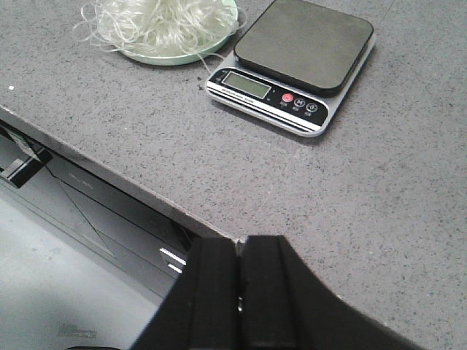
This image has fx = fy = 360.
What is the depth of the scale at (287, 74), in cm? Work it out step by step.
Actual size ≈ 14.1 cm
Edge pixels: (244, 34), (347, 92)
Size in the image = √((347 − 244)² + (92 − 34)²) = 118 px
Depth = focal length × actual size ÷ size in the image = 360 × 14.1 ÷ 118 = 43.0 cm
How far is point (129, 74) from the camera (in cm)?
45.4
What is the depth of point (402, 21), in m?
0.514
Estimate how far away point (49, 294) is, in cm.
113.3
